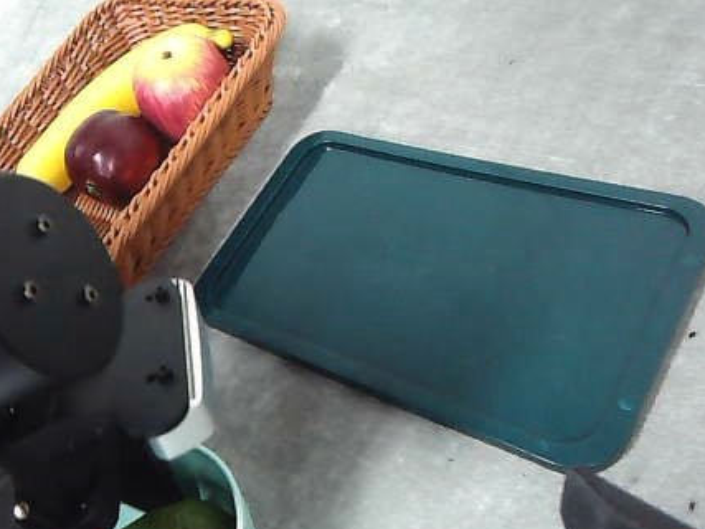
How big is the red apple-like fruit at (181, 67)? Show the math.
True span ≈ 6.7 cm
Edges: (145, 116), (204, 38)
Span in pixels = √((204 − 145)² + (116 − 38)²) = 98 px
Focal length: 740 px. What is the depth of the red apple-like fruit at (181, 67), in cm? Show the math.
Distance = focal length × true span ÷ span in pixels = 740 × 6.7 ÷ 98 = 50.6 cm
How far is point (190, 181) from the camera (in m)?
0.498
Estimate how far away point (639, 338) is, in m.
0.357
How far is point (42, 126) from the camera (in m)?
0.582
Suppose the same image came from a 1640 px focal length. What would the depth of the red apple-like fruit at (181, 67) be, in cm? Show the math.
Distance = focal length × true span ÷ span in pixels = 1640 × 6.7 ÷ 98 = 112.1 cm
